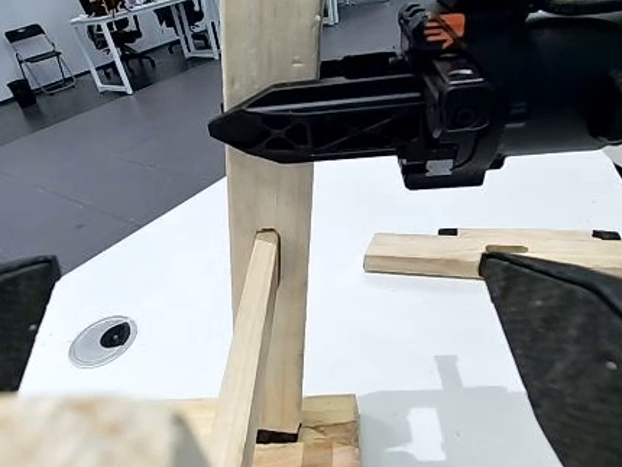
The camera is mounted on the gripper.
- closest to lens, the point at (441, 365) or the point at (245, 367): point at (245, 367)
- est. distance the point at (103, 378) to the point at (586, 443) (mm): 365
- the point at (103, 378) distance to camera (mm): 349
- additional distance the point at (459, 221) beyond the point at (482, 168) (mm): 287
- closer to viewer the point at (158, 395) vs the point at (586, 443): point at (586, 443)
- distance between the point at (245, 367) and the point at (482, 168) (mm): 116
